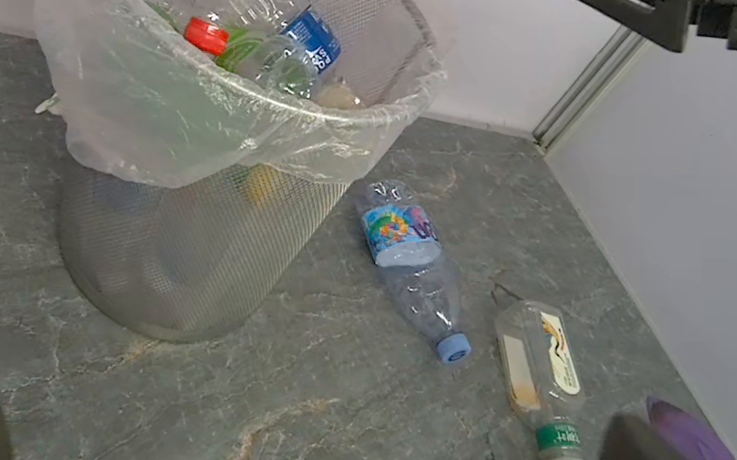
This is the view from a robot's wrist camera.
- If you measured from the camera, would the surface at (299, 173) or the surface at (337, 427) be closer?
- The surface at (299, 173)
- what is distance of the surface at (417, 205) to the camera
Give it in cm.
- Roughly 76.3 cm
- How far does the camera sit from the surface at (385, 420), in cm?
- Roughly 62.2 cm
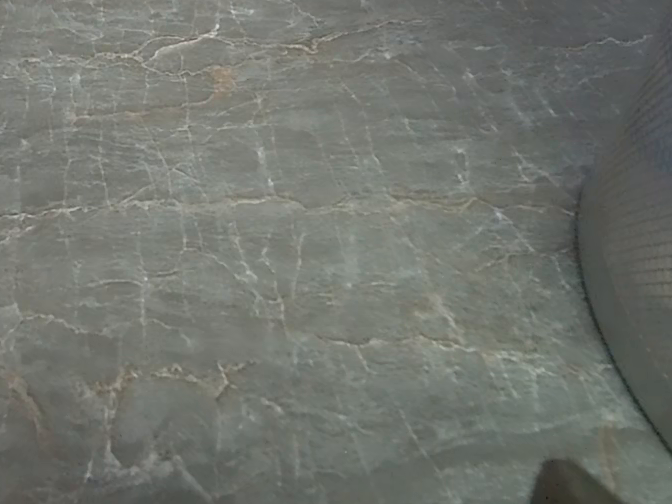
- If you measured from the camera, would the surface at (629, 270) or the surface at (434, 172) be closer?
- The surface at (629, 270)
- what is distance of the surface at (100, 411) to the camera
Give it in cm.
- Roughly 20.0 cm
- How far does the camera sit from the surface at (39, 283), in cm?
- Roughly 21.9 cm
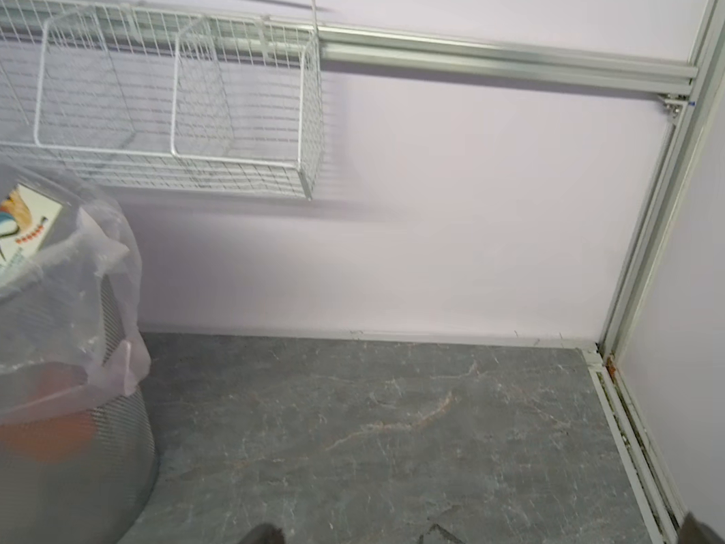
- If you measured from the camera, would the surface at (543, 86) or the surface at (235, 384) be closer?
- The surface at (543, 86)
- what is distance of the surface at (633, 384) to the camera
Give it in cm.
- Roughly 60.1 cm
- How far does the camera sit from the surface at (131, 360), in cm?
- Roughly 45.6 cm
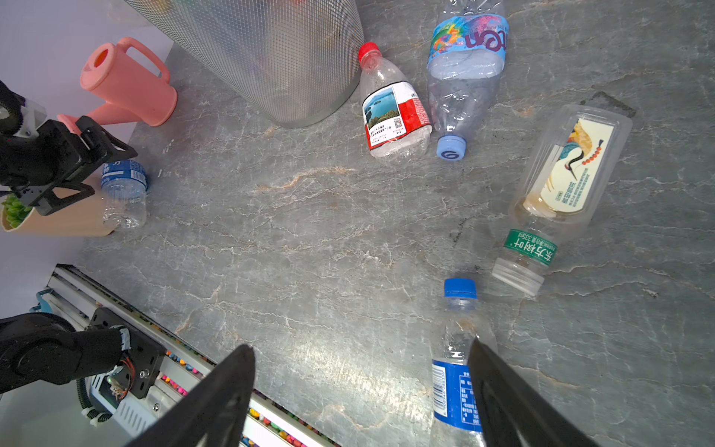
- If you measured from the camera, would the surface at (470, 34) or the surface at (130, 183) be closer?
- The surface at (470, 34)
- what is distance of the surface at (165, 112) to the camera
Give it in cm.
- Roughly 53.4 cm
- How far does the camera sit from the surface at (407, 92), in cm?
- Roughly 31.9 cm
